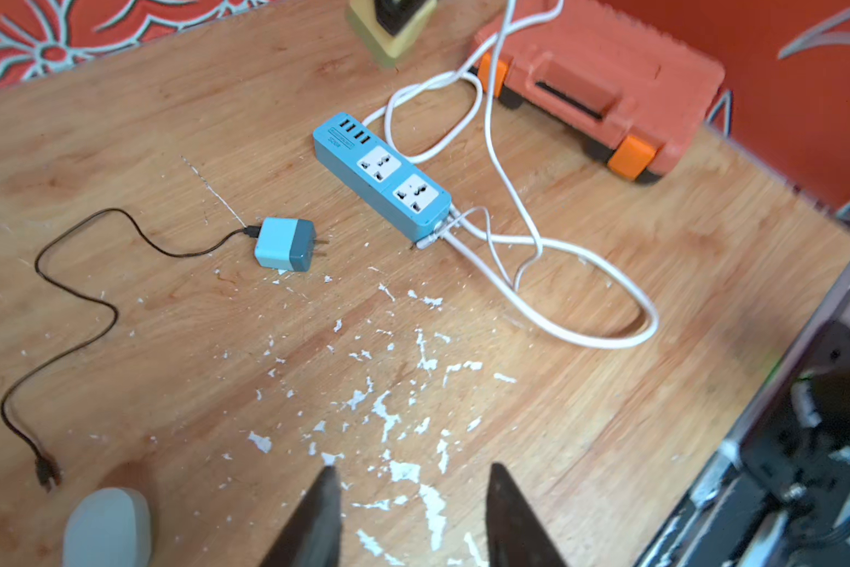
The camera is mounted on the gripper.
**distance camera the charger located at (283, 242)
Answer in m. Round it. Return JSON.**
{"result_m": 0.33}

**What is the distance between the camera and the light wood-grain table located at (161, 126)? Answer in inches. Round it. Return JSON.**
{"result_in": 16}

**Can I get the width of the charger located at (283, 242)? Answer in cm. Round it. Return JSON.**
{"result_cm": 5}

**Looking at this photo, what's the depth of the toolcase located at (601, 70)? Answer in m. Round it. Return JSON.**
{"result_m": 0.43}

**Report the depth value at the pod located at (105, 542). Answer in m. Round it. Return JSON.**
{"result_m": 0.23}

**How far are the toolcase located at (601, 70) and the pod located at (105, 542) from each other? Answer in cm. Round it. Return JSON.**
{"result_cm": 59}

